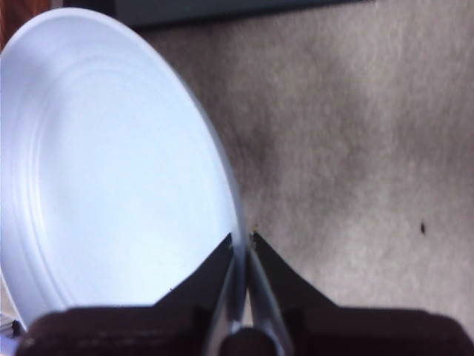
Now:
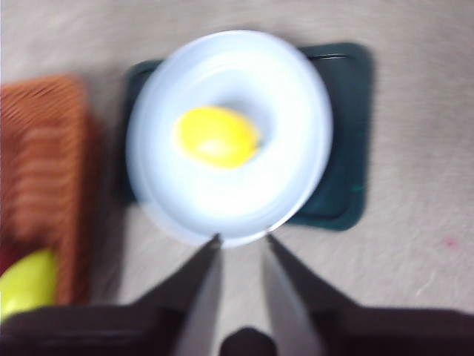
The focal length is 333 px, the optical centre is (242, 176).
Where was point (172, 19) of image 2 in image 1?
out of view
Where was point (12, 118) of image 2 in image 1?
out of view
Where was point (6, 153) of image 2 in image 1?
out of view
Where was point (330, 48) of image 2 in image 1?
out of view
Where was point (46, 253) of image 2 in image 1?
out of view
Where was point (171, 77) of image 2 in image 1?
out of view
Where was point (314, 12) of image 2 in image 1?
out of view
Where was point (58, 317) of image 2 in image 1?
on the gripper
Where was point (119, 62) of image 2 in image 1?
out of view
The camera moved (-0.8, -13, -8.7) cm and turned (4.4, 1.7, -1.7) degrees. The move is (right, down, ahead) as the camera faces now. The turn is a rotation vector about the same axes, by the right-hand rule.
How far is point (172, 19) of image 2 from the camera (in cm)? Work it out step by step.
Same point in image 1: out of view, so can't triangulate
Depth ~ 36.8 cm
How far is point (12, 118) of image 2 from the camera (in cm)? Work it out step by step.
Same point in image 1: out of view, so can't triangulate
Depth ~ 40.9 cm
